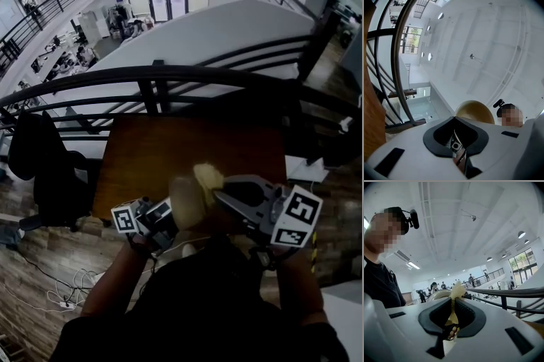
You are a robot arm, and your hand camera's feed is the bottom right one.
Q1. What's the length of the vector from point (444, 247) to the frayed tuft near (457, 288)?
A1. 3.60m

Q2. Tell me the distance between point (457, 299) and point (472, 283).
A2. 5.62m

Q3. The frayed tuft near (457, 288) — depth?
A3. 0.11m

Q4. Would you say point (459, 223) lies more than 0.8m from where the camera is? (yes/no)
A4. yes

Q5. Is it the case that point (472, 283) lies farther from the camera than point (457, 299)? (yes/no)
A5. yes

Q6. Camera-to-point (466, 249) range?
A6. 4.21m

Q7. Could you estimate how far point (444, 247) is from the camera?
A7. 3.25m

